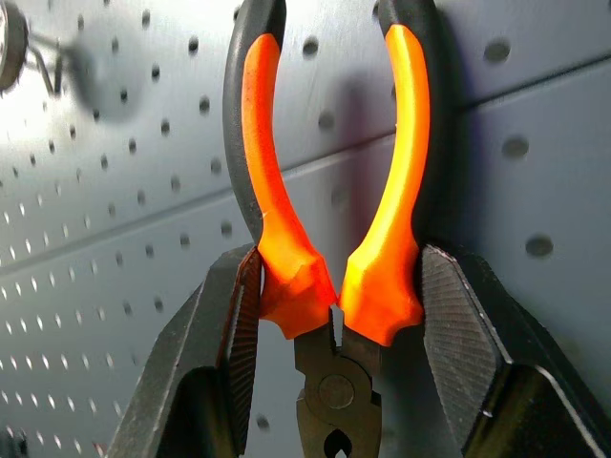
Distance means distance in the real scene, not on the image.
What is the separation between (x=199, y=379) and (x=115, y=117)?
0.517 ft

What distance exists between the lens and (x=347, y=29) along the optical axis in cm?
11.3

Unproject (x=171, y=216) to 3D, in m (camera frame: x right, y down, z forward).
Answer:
(-0.055, -0.004, 0.164)

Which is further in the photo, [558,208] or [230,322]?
[558,208]

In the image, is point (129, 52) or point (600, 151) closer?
point (600, 151)

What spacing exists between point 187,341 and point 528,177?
0.285 feet

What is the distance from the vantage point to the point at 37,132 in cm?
21.4

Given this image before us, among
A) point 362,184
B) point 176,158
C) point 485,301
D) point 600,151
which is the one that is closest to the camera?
point 485,301

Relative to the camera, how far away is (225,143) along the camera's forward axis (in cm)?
9.3

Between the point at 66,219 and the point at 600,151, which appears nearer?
the point at 600,151

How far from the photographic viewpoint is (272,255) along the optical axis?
89 mm

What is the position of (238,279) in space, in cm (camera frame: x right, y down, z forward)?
(-1.2, 1.1, 7.8)

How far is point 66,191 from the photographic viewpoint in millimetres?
204

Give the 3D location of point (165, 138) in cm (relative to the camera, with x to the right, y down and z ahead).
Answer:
(-5.7, -3.7, 16.2)

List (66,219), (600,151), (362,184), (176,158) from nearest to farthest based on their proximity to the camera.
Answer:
(600,151) → (362,184) → (176,158) → (66,219)

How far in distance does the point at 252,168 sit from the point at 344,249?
4.4cm

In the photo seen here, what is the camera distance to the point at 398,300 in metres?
0.086

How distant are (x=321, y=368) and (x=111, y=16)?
0.595 ft

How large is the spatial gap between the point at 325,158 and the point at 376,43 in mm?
37

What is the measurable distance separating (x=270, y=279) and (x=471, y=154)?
0.195 ft

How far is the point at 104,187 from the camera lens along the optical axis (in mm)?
186

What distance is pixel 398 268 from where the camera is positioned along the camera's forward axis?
8.6 cm

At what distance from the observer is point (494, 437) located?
6.3cm
